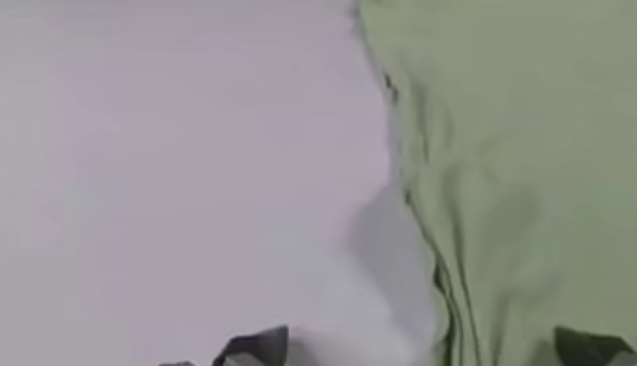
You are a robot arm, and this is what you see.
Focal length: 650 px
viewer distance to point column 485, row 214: 12 inches.
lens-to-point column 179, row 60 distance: 18 inches.
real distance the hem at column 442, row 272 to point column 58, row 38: 15 inches.
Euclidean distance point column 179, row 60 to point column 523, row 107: 9 inches.
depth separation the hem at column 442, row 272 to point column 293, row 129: 4 inches.
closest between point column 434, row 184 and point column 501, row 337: Point column 501, row 337.
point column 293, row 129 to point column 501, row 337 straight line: 7 inches.
